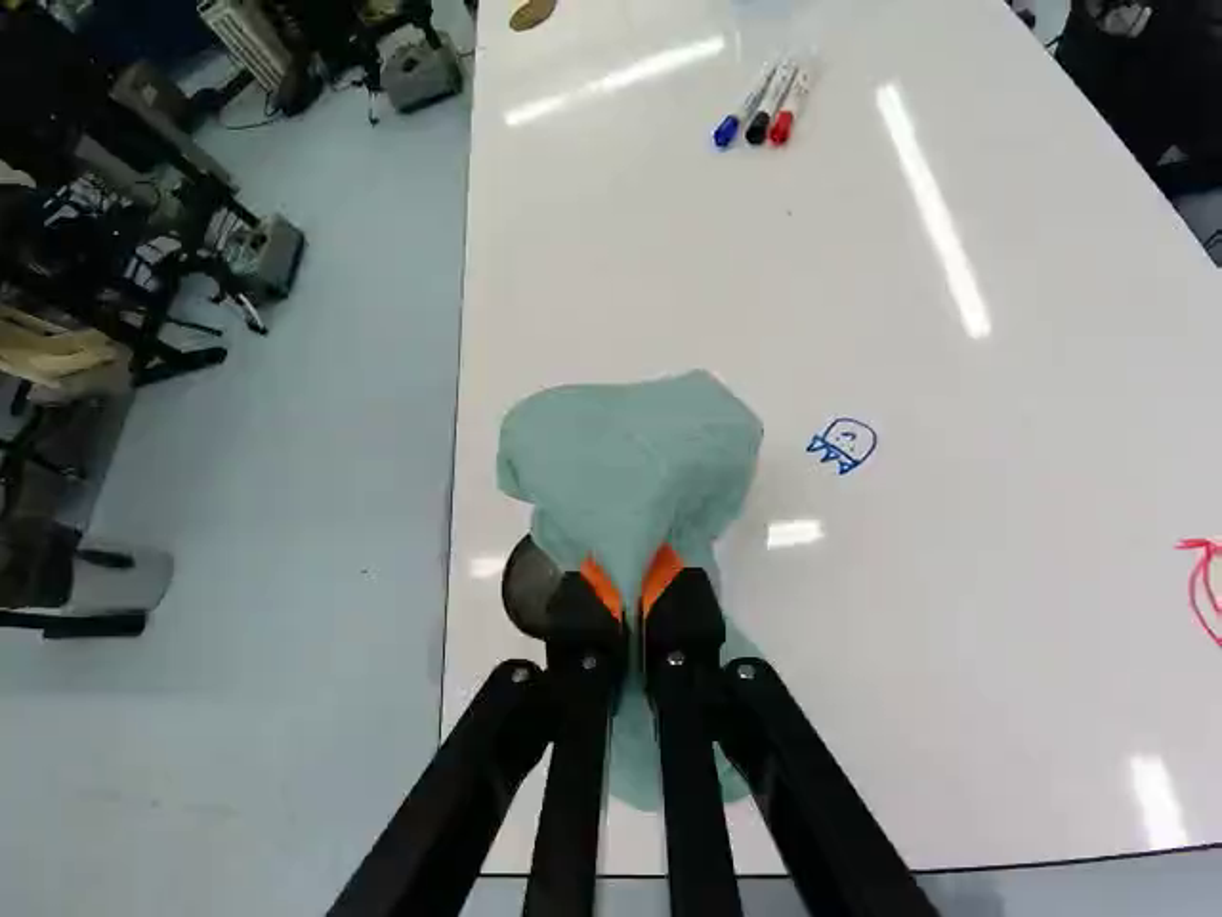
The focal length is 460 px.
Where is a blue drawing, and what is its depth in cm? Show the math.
Position in the image: (844, 446)
Edges: (825, 427), (866, 461)
Apparent size = √((866 - 825)² + (461 - 427)²) = 53 px
Real size ≈ 3.7 cm
Depth = focal length × real size / apparent size = 460 × 3.7 / 53 = 32.1 cm
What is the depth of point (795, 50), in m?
0.487
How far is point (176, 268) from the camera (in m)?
2.215
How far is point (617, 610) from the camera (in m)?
0.139
